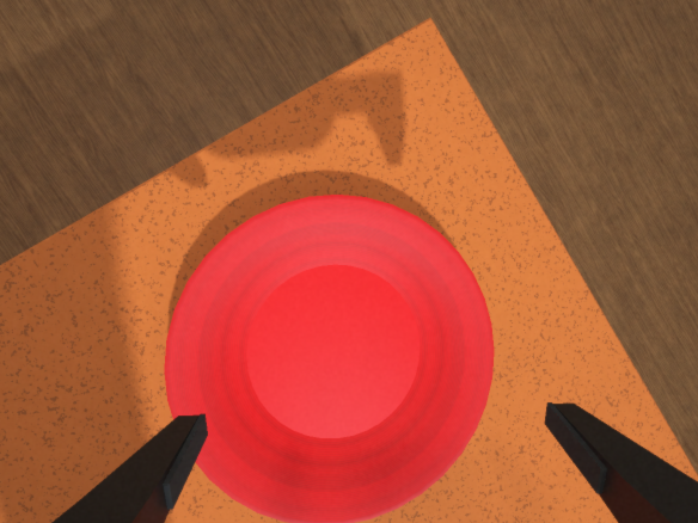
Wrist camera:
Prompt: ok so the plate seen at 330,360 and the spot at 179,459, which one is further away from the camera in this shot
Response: The plate seen at 330,360 is deeper.

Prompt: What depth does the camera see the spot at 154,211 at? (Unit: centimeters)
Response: I'd say 23.9 centimeters.

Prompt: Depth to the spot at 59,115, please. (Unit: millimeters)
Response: Roughly 1081 millimeters from the viewpoint.

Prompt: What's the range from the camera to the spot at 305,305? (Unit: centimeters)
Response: Approximately 25.0 centimeters.

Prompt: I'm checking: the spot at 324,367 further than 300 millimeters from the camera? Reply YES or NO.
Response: NO

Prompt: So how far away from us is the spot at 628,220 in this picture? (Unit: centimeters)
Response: 136.0 centimeters.

